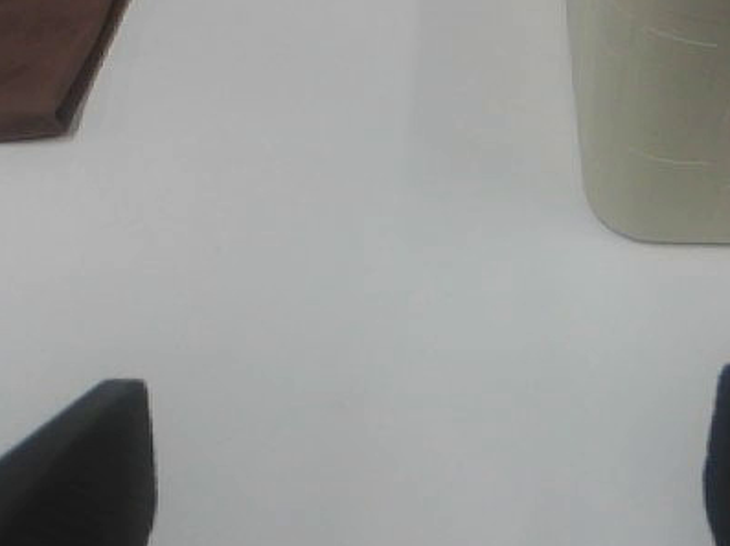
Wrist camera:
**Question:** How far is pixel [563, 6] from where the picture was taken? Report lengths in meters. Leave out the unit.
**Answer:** 0.534

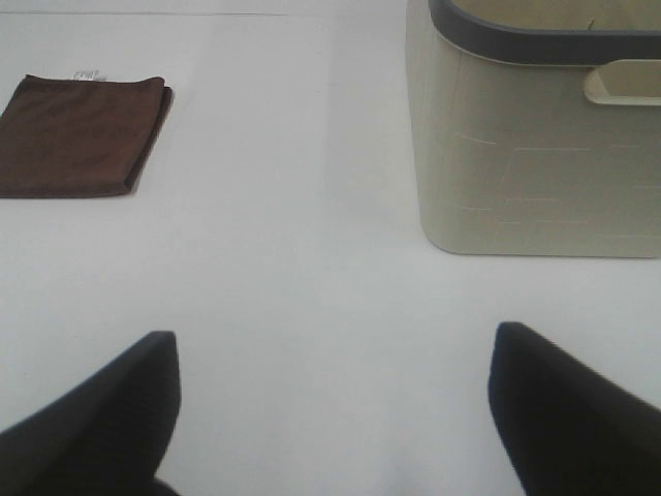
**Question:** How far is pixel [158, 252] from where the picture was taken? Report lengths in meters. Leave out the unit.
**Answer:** 0.434

